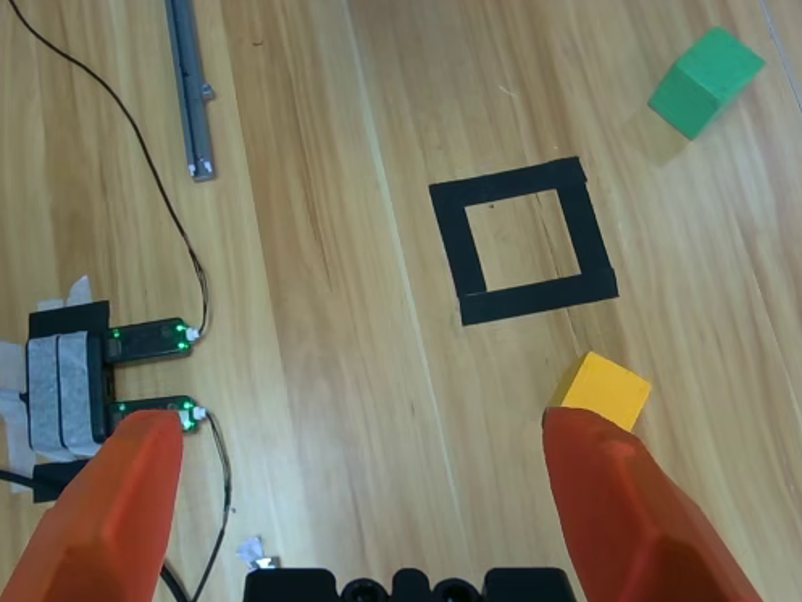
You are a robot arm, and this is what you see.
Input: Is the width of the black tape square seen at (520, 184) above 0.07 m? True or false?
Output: True
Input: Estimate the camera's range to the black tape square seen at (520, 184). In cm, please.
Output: 42.3 cm
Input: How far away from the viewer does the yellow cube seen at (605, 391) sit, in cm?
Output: 35.5 cm
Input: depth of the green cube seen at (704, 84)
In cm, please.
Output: 38.5 cm
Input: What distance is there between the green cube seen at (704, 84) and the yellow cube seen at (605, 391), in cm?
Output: 20.5 cm
